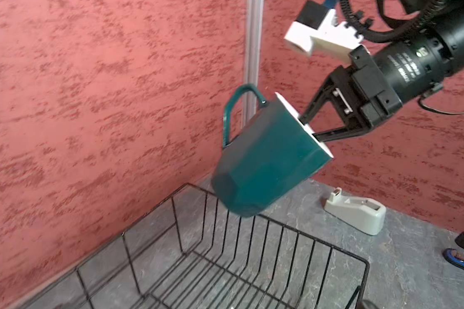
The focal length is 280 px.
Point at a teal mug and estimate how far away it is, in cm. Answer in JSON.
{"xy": [276, 154], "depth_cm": 25.8}
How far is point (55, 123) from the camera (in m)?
0.455
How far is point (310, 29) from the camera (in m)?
0.306
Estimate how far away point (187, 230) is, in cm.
61.9
